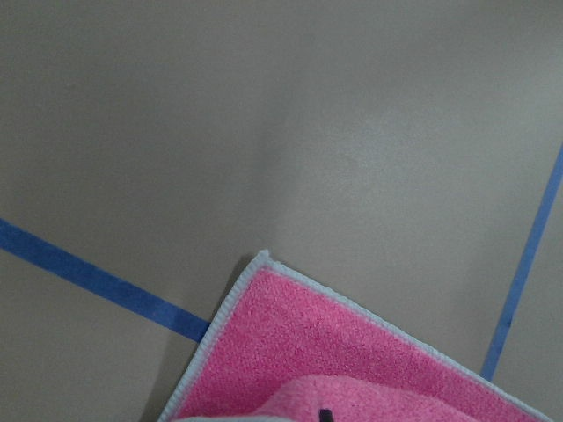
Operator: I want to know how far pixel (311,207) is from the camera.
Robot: 21.2 cm
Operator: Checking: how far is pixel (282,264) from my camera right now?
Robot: 20.5 cm
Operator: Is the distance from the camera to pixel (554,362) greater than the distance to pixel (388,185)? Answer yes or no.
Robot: yes
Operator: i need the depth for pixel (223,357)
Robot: 19.1 cm
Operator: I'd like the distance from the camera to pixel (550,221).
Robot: 26.9 cm
